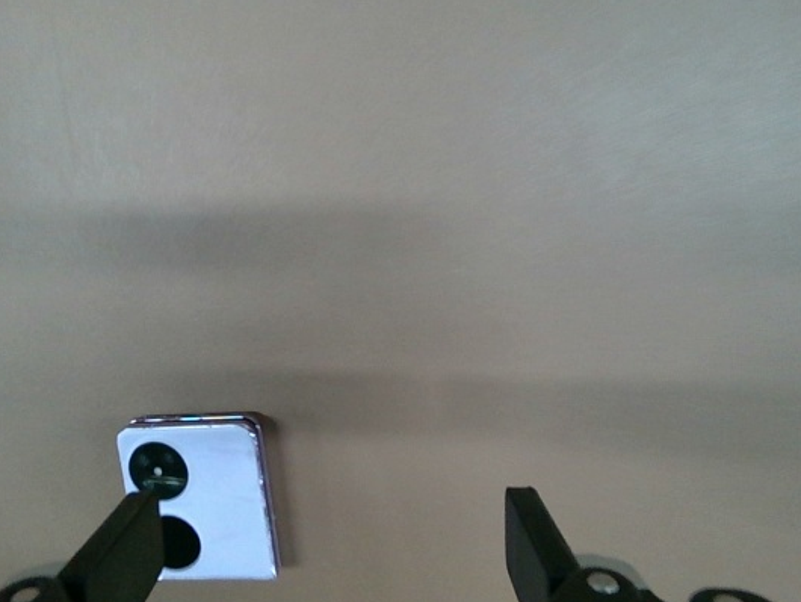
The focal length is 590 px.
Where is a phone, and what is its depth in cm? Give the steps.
Pixel: (203, 459)
Endpoints: (188, 414), (206, 578)
Span in the image = √((206 - 188)² + (578 - 414)²) = 165 px
Real span ≈ 8.6 cm
Distance = focal length × real span / span in the image = 590 × 8.6 / 165 = 30.8 cm
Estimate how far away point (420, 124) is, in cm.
26.1
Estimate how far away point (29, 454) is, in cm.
32.0
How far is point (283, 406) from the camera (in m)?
0.294
